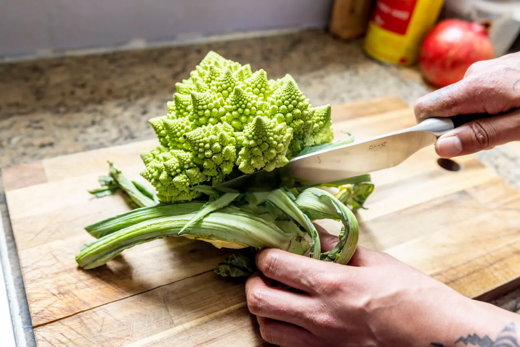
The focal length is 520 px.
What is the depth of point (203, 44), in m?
0.734
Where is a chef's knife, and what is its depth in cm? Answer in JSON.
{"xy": [348, 157], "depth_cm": 41.4}
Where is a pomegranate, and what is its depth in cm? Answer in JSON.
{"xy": [453, 50], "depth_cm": 64.8}
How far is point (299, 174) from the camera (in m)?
0.416
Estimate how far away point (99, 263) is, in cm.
41.1
